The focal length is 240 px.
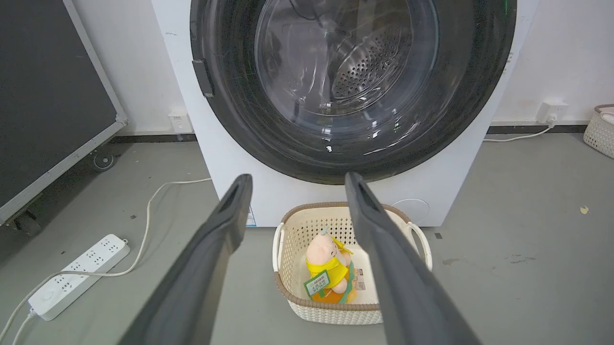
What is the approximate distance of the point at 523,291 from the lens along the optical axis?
0.525m

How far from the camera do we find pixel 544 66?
864mm

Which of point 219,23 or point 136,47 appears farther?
point 136,47

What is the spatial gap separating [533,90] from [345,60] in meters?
1.011

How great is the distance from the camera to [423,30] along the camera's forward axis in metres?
0.381

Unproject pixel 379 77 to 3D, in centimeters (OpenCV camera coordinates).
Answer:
(14.5, -17.4, 45.0)

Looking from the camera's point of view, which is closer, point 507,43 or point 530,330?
point 507,43

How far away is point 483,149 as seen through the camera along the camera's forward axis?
975mm

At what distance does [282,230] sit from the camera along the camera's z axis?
0.535 m

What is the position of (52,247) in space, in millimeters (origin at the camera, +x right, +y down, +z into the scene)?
(-817, 263, 716)

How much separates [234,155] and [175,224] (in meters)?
0.412

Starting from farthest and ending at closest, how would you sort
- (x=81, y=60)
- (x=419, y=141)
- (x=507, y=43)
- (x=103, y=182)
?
(x=103, y=182) > (x=81, y=60) > (x=419, y=141) > (x=507, y=43)

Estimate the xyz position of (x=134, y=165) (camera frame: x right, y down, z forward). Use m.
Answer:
(-0.783, -0.006, 1.065)

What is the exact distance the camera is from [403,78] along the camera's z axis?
445mm

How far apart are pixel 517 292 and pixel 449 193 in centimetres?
27.7

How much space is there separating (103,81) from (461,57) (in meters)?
1.253

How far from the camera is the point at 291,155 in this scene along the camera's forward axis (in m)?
0.478

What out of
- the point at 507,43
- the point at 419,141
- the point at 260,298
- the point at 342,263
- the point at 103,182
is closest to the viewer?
the point at 507,43

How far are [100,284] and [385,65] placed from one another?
2.908ft

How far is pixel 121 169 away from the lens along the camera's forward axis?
1.042 m

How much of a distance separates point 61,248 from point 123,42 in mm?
785

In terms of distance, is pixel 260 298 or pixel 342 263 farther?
pixel 260 298

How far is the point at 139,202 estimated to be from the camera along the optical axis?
859 millimetres
